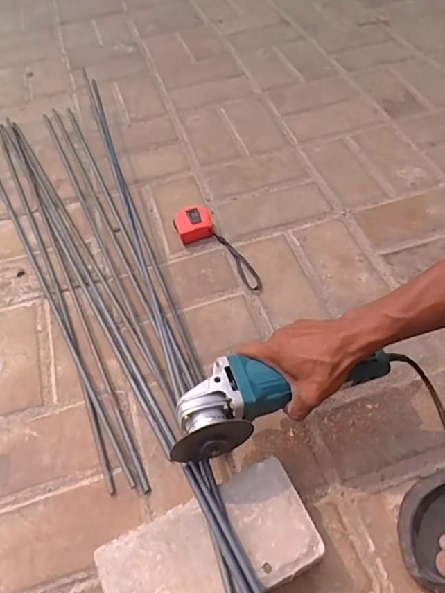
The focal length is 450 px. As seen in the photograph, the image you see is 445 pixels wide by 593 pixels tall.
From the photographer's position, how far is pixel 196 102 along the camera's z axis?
3.422 ft

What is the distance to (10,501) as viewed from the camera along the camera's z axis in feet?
1.755

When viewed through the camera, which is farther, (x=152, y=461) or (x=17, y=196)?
(x=17, y=196)

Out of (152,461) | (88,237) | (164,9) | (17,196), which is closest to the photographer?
(152,461)

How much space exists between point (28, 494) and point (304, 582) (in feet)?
1.092

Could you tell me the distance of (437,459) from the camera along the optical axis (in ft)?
1.718

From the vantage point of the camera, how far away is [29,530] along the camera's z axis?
20.25 inches

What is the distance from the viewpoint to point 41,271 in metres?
0.755

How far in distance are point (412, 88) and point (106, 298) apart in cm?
81.8

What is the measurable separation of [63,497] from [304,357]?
1.095ft

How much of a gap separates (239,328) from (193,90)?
694 mm

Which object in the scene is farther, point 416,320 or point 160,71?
point 160,71

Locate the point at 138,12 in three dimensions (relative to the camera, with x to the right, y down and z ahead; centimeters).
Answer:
(-26.7, -90.0, 142.2)

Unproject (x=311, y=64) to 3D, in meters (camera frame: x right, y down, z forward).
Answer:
(0.217, -0.566, 1.092)

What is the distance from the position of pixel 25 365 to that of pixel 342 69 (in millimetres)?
940

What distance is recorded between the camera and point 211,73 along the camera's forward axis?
111.3cm

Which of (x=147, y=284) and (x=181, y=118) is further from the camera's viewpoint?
(x=181, y=118)

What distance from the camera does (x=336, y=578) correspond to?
46.2 centimetres

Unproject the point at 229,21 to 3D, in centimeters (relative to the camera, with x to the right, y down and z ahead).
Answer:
(1.9, -79.7, 130.1)

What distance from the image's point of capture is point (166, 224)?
0.800 meters

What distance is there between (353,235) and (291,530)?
0.477 meters

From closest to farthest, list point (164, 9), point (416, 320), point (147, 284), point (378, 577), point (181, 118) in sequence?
point (416, 320) < point (378, 577) < point (147, 284) < point (181, 118) < point (164, 9)

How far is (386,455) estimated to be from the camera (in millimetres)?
532
